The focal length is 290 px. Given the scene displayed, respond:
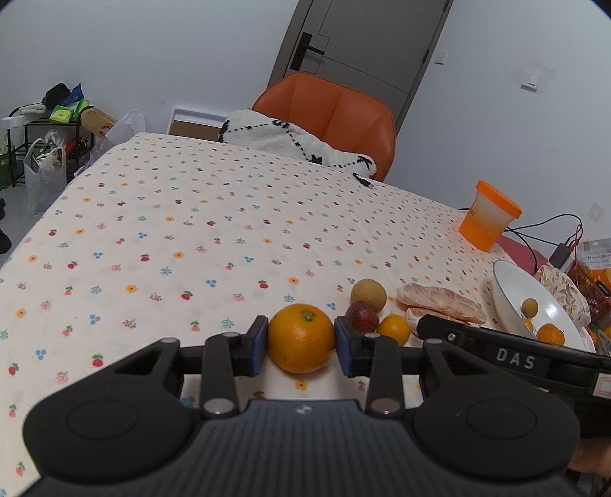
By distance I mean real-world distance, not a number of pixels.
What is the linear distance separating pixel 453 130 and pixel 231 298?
145.6 centimetres

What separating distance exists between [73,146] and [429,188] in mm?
1936

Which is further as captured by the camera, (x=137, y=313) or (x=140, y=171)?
(x=140, y=171)

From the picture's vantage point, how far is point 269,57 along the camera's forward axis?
1244 mm

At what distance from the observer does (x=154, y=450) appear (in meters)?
0.041

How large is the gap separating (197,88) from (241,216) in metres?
1.425

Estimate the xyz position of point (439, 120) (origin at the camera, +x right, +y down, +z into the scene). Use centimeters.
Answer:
(74.0, -73.3, 129.0)

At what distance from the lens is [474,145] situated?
42.02 inches

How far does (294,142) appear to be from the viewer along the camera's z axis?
0.755 meters

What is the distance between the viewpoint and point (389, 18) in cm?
115.2

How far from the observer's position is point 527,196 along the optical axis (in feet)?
2.656

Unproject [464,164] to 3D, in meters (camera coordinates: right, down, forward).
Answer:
(0.756, -0.429, 1.135)

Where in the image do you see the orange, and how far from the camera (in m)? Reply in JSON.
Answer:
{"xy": [301, 337], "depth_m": 0.132}

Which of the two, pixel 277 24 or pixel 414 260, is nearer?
pixel 414 260

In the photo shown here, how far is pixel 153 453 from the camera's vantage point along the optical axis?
4.0 centimetres

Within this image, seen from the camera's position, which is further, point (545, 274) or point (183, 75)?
point (183, 75)

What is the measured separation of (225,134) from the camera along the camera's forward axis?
2.403 ft

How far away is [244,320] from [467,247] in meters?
0.402
